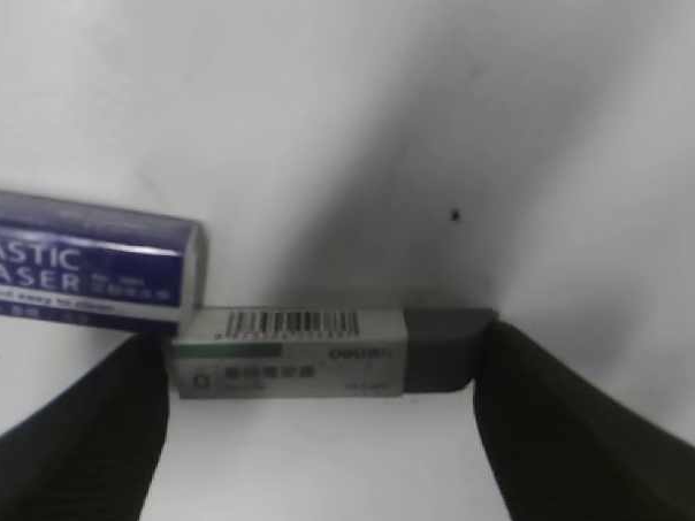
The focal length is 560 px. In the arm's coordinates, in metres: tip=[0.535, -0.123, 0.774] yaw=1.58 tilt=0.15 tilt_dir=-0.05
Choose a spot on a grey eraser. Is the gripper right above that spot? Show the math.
Grey eraser: pixel (327, 351)
Going straight down, the gripper lands at: (323, 373)
Offset right in the image ~ 0.001 m
Offset up in the image ~ 0.010 m
Image right, in the arm's axes = (cos(yaw), sin(yaw)) = (cos(1.58), sin(1.58)) = (-0.009, 1.000)
Image up, in the arm's axes = (-sin(yaw), cos(yaw)) = (-1.000, -0.009)
Move = offset right * image right + offset up * image up = 0.001 * (-0.009, 1.000) + 0.010 * (-1.000, -0.009) = (-0.010, 0.001) m
New position = tip + move = (0.535, -0.123) + (-0.010, 0.001) = (0.525, -0.122) m
Length of the move = sqrt((-0.010)**2 + 0.001**2) = 0.010 m
Lined up (within 0.02 m)? 0.010 < 0.02, so yes
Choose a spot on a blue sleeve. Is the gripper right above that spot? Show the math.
Blue sleeve: pixel (75, 270)
Going straight down, the gripper lands at: (323, 373)
Offset right in the image ~ -0.044 m
Offset up in the image ~ 0.030 m
Image right, in the arm's axes = (cos(yaw), sin(yaw)) = (cos(1.58), sin(1.58)) = (-0.009, 1.000)
Image up, in the arm's axes = (-sin(yaw), cos(yaw)) = (-1.000, -0.009)
Move = offset right * image right + offset up * image up = -0.044 * (-0.009, 1.000) + 0.030 * (-1.000, -0.009) = (-0.030, -0.044) m
New position = tip + move = (0.535, -0.123) + (-0.030, -0.044) = (0.505, -0.167) m
Length of the move = sqrt((-0.030)**2 + (-0.044)**2) = 0.053 m
Lined up (within 0.02 m)? 0.053 >= 0.02, so no
